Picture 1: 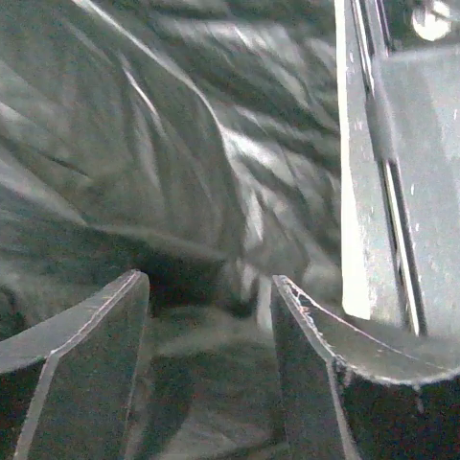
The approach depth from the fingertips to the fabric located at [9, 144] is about 7 inches.
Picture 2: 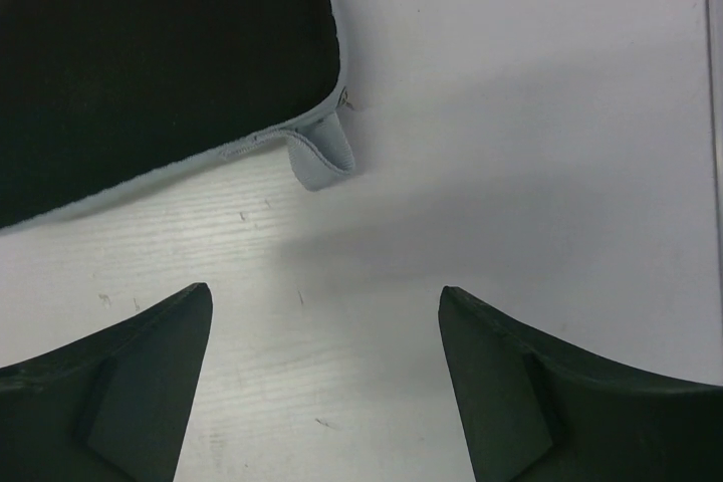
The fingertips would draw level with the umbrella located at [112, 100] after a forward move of 2 inches.
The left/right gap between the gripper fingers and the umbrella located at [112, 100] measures 3 inches to the left.
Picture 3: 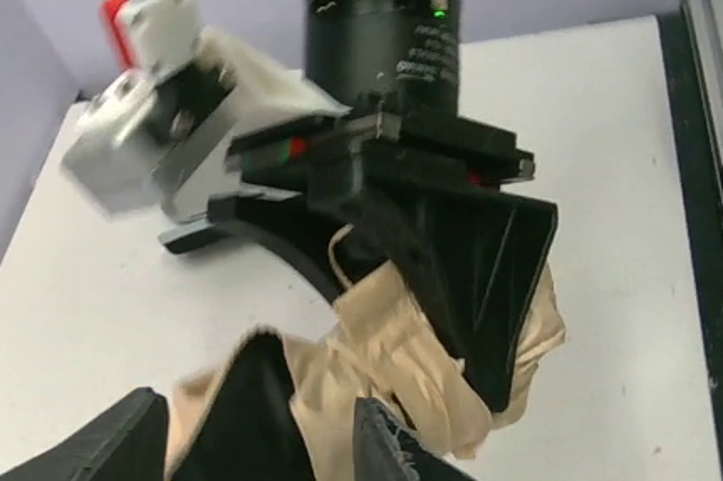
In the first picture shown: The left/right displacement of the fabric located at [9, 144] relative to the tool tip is 6 inches to the left.
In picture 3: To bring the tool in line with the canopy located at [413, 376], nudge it right.
